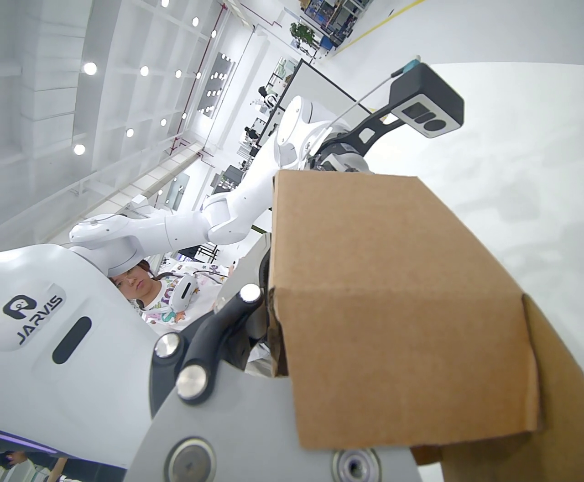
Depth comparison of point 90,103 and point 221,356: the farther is point 90,103.
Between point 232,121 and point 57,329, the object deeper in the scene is point 232,121.
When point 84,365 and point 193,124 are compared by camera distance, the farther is point 193,124.
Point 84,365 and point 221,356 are 15 inches apart.
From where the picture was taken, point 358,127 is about 10 inches away.
